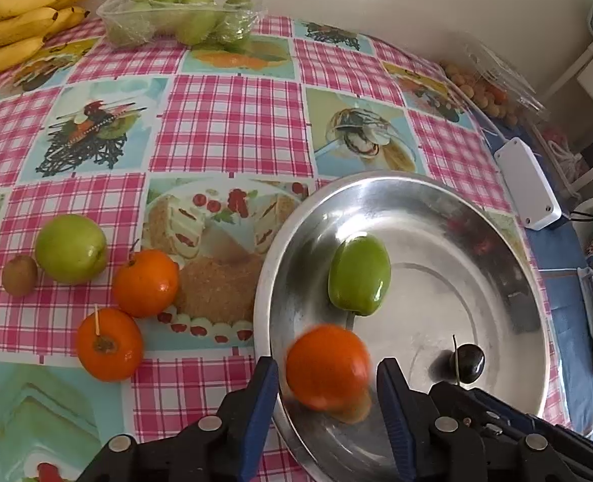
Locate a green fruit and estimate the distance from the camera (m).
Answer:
(360,275), 0.167 m

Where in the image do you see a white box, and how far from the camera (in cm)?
[528,182], 29.1 cm

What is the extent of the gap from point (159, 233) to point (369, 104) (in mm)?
242

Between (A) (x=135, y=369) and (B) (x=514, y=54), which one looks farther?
(B) (x=514, y=54)

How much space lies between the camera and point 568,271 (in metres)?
0.293

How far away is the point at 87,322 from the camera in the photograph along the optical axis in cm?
11.9

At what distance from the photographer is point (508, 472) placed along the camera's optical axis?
0.049 m

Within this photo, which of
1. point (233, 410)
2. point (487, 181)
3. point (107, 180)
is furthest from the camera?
point (487, 181)

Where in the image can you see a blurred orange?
(328,366)

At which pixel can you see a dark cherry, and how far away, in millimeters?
(468,363), 170 millimeters

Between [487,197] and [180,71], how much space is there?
0.343m

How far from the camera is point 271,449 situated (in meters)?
0.138

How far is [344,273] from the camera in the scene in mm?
168

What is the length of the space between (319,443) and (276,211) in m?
0.146

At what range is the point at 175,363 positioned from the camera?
5.89 inches

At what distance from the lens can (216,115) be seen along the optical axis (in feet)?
0.782

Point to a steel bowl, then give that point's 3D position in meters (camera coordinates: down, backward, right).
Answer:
(470, 211), at (-0.028, -0.223, 0.139)

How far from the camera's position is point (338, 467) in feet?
0.411

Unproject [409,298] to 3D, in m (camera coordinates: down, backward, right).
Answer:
(0.040, -0.205, 0.079)

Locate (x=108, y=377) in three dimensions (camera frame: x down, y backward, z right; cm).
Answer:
(6.1, -11.8, -9.2)

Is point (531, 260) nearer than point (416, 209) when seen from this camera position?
No

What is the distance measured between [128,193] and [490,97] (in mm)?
539

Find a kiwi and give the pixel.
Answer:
(19, 275)
